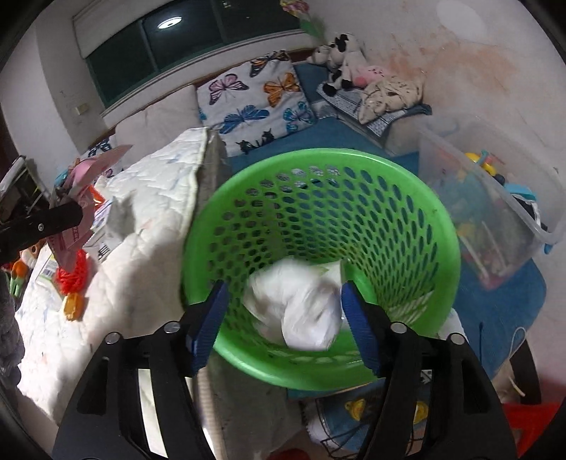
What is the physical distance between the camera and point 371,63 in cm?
80.3

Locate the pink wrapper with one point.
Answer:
(86, 180)

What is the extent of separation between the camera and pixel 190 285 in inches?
7.06

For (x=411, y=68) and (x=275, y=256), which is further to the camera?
(x=411, y=68)

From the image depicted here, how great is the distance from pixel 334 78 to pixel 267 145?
1.772 feet

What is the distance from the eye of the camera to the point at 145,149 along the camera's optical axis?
986 millimetres

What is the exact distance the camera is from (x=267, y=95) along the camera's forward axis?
0.973 meters

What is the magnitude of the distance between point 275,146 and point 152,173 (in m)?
0.720

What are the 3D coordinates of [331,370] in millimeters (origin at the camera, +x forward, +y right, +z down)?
(121, 31, 95)

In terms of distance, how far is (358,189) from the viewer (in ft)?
0.936

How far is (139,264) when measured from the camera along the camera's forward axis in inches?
8.71

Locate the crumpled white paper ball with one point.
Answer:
[300,304]

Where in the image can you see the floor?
(295,443)

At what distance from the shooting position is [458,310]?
0.330 m

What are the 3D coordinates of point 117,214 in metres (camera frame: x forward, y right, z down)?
(0.278, -0.273, -0.022)

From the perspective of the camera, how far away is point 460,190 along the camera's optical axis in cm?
35.7

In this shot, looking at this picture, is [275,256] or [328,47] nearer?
[275,256]

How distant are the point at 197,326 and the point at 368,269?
1.133 ft

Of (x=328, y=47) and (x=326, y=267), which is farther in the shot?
(x=328, y=47)

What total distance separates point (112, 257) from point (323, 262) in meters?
0.377
